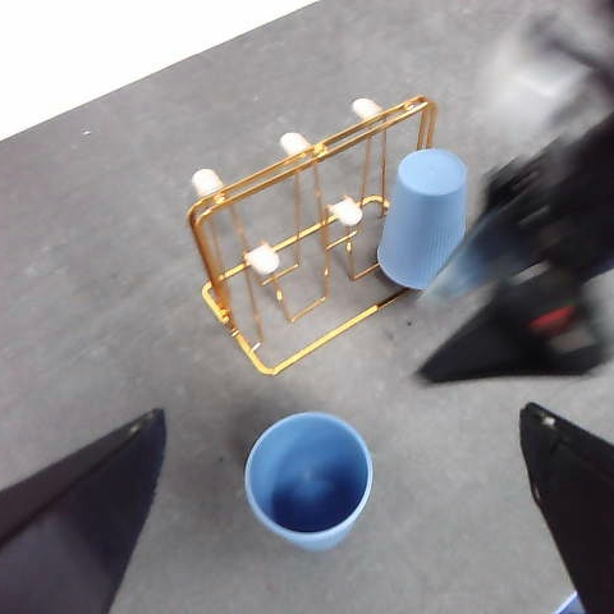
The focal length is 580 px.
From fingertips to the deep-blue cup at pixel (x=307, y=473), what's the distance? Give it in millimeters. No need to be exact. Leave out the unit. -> 349
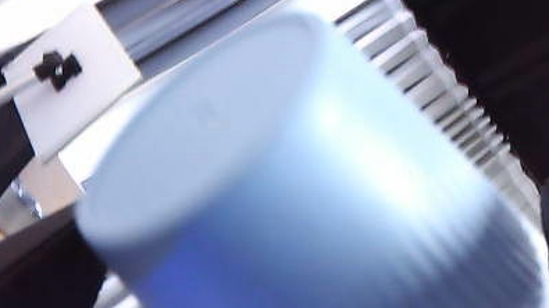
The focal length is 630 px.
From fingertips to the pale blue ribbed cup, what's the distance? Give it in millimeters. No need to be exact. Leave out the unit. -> 40
